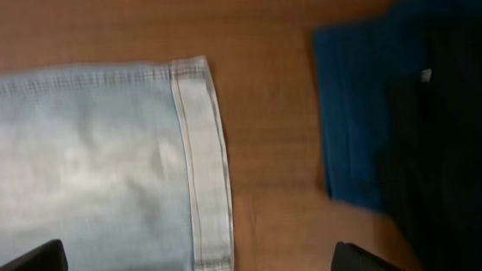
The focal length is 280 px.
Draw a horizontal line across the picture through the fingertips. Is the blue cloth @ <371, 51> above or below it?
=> Above
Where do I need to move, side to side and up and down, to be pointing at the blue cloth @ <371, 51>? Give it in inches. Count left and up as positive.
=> (-5.9, +2.0)
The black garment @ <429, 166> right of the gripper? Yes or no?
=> Yes
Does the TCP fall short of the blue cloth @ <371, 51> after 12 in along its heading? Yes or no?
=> No
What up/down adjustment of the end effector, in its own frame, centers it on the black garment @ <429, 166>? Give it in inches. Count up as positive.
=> -1.1
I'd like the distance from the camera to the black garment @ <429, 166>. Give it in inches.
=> 8.4
